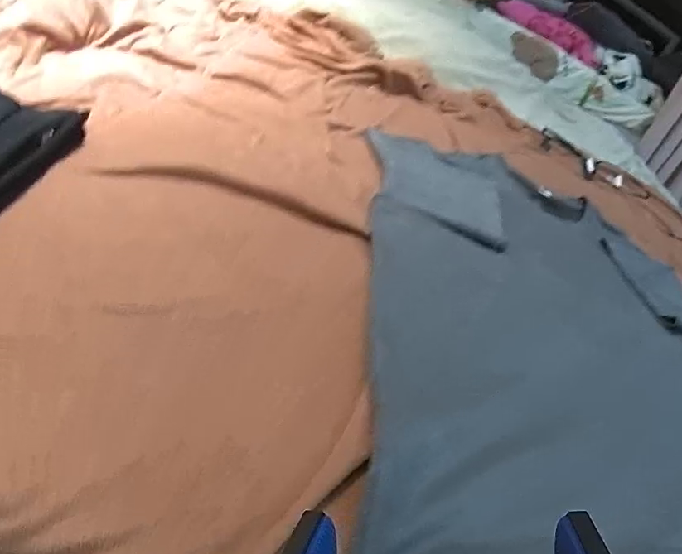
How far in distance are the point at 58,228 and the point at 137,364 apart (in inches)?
5.44

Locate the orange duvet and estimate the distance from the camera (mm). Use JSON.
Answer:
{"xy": [106, 344], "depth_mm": 263}

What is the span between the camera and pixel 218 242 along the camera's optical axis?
0.37 m

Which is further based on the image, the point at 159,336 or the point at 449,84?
the point at 449,84

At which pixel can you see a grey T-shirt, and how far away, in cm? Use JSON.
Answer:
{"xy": [545, 378], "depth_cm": 35.3}

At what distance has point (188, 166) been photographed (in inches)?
16.49

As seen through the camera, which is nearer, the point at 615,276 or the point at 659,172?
the point at 615,276

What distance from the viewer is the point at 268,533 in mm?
211

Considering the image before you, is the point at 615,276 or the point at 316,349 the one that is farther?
the point at 615,276

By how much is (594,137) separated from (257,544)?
1412 mm

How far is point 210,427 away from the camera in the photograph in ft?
0.81

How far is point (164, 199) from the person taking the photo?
15.29 inches

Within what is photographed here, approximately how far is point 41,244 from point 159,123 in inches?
9.23

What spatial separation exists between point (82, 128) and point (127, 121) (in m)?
0.07

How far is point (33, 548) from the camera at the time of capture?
167mm

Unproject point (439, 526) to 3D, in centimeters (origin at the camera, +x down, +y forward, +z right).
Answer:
(12.0, 22.2, 4.5)

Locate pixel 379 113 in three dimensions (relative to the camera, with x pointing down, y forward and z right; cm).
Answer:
(-24.2, 72.8, 4.7)

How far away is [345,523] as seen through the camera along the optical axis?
225mm

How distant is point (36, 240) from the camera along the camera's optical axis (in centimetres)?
30.8
